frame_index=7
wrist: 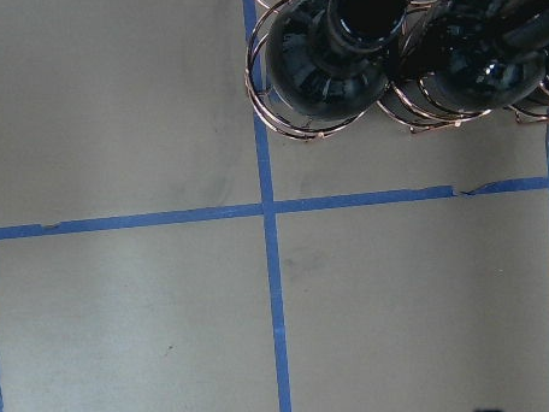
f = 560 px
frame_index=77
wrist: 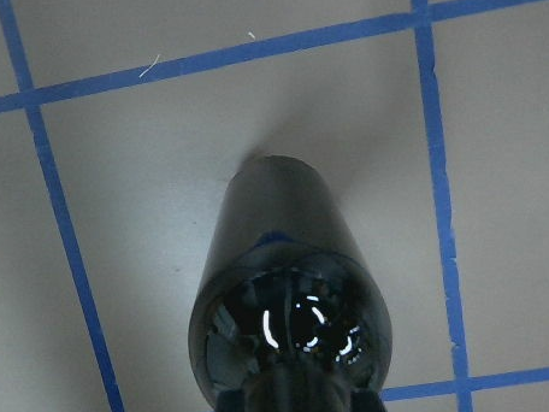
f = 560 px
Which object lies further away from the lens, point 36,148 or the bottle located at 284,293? Point 36,148
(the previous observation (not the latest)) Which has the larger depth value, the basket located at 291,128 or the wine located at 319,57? The basket
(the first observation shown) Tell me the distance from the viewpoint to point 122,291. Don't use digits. Four hundred sixty-three millimetres
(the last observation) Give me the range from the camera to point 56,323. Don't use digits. Three hundred eighty-one millimetres
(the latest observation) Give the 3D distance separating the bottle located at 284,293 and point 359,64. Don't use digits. One hundred seventy-seven millimetres
